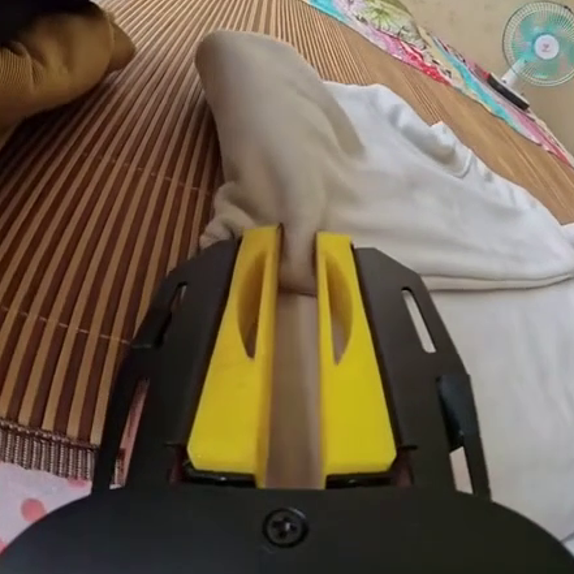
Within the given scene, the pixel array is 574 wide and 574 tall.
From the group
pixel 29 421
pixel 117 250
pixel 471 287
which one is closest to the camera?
pixel 29 421

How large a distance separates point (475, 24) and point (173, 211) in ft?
9.68

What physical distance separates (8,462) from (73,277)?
0.13 metres

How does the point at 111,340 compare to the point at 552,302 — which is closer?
the point at 111,340

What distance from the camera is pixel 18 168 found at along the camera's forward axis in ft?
0.84

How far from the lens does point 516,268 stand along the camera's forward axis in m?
0.52

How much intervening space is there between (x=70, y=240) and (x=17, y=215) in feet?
0.16

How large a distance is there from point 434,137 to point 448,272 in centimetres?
32.2

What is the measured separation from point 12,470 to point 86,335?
9.9 centimetres

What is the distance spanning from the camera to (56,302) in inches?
8.77

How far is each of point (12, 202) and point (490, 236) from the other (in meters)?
0.63

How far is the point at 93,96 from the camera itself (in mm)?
343

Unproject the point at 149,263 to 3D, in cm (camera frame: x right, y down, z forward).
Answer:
(-10.7, -1.6, 27.5)

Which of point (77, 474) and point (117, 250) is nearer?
point (77, 474)

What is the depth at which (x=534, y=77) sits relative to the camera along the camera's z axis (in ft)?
6.33

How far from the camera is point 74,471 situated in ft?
0.59

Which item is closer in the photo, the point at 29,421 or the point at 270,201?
the point at 29,421

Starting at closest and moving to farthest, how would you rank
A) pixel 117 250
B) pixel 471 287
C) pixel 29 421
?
pixel 29 421
pixel 117 250
pixel 471 287

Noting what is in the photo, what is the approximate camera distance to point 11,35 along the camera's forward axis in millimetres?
194

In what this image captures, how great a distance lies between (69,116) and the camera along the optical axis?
310 millimetres

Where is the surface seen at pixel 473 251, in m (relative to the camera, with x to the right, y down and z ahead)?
(0.265, -0.045, 0.481)

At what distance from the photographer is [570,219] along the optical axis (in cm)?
98.1

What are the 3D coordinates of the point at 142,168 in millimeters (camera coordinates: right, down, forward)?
(-139, -109, 322)
